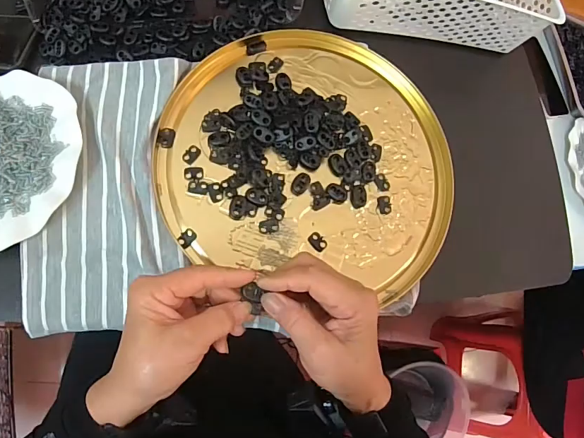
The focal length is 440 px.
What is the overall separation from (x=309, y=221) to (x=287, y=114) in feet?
0.34

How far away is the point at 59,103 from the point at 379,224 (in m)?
0.34

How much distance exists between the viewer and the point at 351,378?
297 mm

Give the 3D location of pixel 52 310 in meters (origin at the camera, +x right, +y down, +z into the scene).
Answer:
(-0.217, 0.083, 0.346)

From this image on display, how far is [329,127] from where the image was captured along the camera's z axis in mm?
418

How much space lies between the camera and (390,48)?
55.2 centimetres

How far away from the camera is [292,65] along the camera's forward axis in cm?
44.1

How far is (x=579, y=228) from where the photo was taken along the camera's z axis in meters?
0.61

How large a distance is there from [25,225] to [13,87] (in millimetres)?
154

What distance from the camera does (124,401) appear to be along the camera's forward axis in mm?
265

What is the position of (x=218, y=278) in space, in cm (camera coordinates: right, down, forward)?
(-5.2, 4.2, 30.2)

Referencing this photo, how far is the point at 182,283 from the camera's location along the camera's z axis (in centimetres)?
28.8

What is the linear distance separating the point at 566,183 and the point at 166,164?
2.071ft

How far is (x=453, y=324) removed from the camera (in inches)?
44.69

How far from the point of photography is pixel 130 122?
395 mm

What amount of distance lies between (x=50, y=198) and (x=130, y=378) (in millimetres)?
191

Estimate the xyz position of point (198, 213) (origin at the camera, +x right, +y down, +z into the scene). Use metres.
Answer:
(-0.086, -0.005, 0.391)
